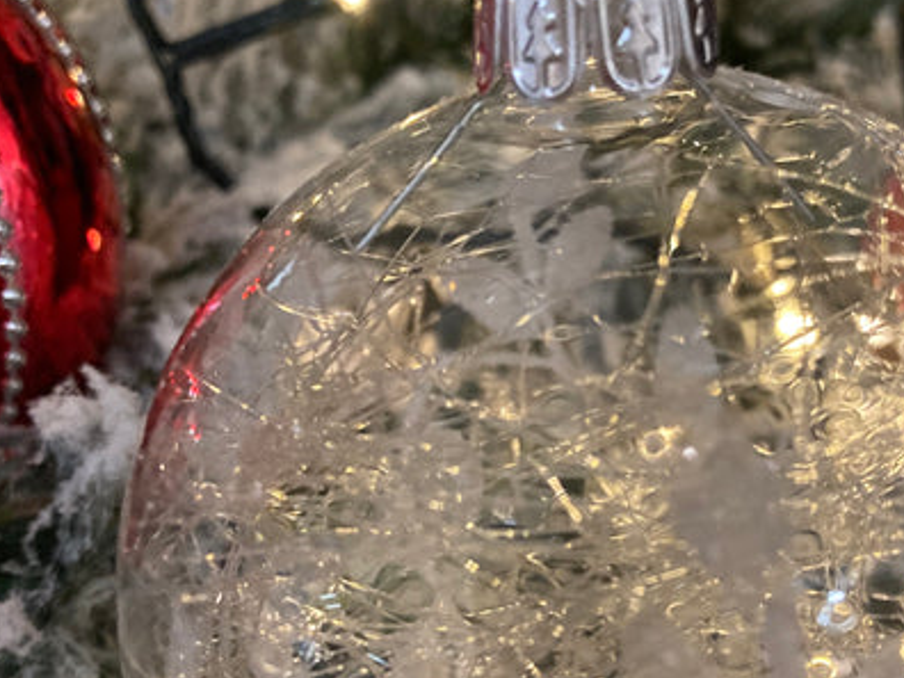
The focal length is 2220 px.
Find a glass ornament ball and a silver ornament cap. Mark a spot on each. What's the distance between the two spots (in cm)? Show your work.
Glass ornament ball: pixel (642, 571), depth ≈ 15.6 cm
Silver ornament cap: pixel (594, 19), depth ≈ 16.7 cm
Difference across the image ≈ 4.1 cm
Depth difference = 16.7 - 15.6 = 1.1 cm
Distance = sqrt(difference across the image^2 + depth difference^2) = sqrt(4.1^2 + 1.1^2) = 4.2 cm
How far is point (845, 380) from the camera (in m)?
0.161
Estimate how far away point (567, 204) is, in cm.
16.4
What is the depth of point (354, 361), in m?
0.165
